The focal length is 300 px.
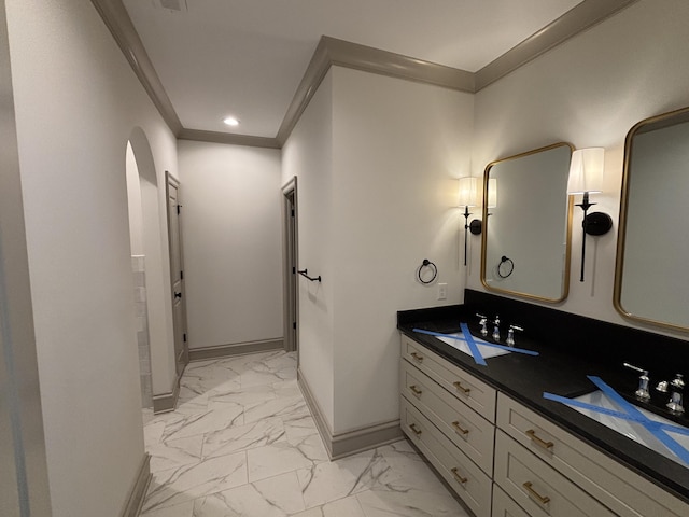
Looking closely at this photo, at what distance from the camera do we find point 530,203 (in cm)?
193

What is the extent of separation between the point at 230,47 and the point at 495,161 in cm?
192

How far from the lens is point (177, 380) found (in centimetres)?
292

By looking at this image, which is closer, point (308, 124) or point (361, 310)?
point (361, 310)

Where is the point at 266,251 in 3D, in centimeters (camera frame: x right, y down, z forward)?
(-100, -9, 388)

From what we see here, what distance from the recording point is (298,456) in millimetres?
2137

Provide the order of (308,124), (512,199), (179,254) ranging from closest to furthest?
(512,199), (308,124), (179,254)

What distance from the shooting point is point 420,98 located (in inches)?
83.7

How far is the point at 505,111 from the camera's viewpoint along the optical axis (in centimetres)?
206

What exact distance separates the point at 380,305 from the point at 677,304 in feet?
4.77

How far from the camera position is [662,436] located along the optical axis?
1.04m

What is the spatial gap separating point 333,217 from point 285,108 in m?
1.45

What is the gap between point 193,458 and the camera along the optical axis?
2133 mm

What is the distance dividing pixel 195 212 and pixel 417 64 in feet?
9.17

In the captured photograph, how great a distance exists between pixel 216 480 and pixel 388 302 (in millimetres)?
1603

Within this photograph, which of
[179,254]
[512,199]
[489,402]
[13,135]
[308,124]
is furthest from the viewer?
[179,254]

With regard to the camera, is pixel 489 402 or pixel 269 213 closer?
pixel 489 402

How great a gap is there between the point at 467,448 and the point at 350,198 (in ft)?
5.20

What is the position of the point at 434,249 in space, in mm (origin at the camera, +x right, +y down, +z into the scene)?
(677, -69, 2271)

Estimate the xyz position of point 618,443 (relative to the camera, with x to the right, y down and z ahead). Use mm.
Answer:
(897, 604, 987)

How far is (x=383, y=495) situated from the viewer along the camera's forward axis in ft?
5.94

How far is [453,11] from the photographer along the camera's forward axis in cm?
161

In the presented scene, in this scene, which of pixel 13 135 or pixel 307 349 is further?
pixel 307 349
